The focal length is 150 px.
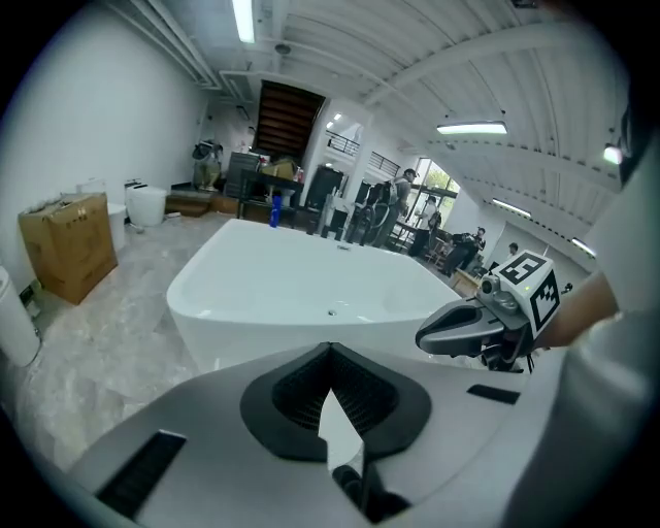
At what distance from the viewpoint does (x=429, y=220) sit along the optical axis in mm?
3330

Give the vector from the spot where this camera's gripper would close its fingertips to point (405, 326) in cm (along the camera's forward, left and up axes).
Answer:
(41.7, -27.4, -17.7)

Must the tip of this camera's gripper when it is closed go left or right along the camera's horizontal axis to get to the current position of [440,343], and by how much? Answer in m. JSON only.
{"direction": "right", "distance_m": 0.119}

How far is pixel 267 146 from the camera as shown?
3737 millimetres

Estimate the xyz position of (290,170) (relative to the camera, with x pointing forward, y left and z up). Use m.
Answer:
(2.593, 0.734, 1.744)

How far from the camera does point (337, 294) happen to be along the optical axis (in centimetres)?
105.8

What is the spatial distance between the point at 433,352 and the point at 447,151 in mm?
5059

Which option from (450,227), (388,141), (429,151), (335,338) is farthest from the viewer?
(450,227)

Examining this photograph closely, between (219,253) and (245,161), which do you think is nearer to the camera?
(219,253)

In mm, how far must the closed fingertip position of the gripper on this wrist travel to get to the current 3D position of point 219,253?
679

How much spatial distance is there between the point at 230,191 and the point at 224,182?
0.795 metres

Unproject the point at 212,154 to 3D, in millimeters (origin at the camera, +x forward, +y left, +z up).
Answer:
(2393, 2436, 2308)

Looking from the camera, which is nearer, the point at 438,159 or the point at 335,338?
the point at 335,338

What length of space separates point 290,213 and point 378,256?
7.772ft

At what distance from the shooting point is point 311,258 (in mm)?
956

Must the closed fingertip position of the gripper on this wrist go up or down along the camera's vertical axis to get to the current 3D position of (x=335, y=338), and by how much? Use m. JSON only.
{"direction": "down", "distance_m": 0.167}

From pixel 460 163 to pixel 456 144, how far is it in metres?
1.081

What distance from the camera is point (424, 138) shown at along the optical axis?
295.3cm

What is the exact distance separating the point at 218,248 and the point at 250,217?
8.600 ft

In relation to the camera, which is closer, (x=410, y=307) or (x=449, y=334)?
(x=449, y=334)

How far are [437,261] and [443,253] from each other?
34.8cm

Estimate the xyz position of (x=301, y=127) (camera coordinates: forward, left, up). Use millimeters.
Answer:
(3281, 742, 3603)

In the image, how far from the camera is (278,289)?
0.910 meters

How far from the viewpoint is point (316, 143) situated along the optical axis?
9.132 feet

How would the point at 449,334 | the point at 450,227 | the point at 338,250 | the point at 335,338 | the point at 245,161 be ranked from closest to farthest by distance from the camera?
the point at 449,334 → the point at 335,338 → the point at 338,250 → the point at 245,161 → the point at 450,227

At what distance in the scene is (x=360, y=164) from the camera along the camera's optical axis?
2932mm

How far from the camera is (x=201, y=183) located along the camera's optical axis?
2.715 meters
